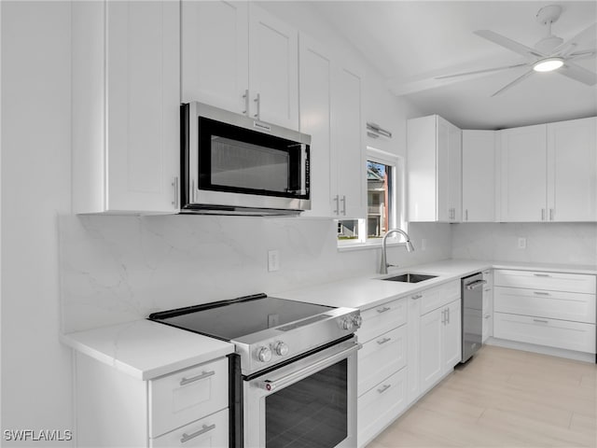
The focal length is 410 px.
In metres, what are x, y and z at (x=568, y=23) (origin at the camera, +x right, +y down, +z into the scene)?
(1.84, -1.37, 2.77)

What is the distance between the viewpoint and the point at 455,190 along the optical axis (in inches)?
171

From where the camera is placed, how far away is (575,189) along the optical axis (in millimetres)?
4070

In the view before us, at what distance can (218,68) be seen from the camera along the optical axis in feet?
5.67

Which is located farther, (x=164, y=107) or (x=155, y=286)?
(x=155, y=286)

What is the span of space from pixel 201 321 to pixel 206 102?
941 mm

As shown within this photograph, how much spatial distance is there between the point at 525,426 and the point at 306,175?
2159 mm

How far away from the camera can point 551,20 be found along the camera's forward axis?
268 cm

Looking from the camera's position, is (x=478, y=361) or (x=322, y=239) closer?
(x=322, y=239)

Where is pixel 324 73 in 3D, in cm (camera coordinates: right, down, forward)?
(15, -88, 236)

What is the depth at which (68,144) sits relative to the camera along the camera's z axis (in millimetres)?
1618

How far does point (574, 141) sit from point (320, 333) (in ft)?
12.4

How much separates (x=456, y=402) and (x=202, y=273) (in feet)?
6.87

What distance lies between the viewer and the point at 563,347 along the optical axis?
152 inches

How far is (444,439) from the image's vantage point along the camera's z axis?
2.43 m

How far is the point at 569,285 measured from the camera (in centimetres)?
384

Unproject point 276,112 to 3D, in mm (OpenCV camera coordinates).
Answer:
(-109, -553, 2012)

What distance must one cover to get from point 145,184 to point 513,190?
4.17 meters

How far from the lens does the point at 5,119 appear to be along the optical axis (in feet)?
4.76

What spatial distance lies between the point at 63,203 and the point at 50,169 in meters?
0.14

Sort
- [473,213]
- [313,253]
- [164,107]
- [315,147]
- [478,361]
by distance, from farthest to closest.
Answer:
[473,213]
[478,361]
[313,253]
[315,147]
[164,107]

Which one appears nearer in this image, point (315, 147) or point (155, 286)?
point (155, 286)

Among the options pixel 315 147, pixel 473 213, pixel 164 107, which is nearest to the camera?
pixel 164 107
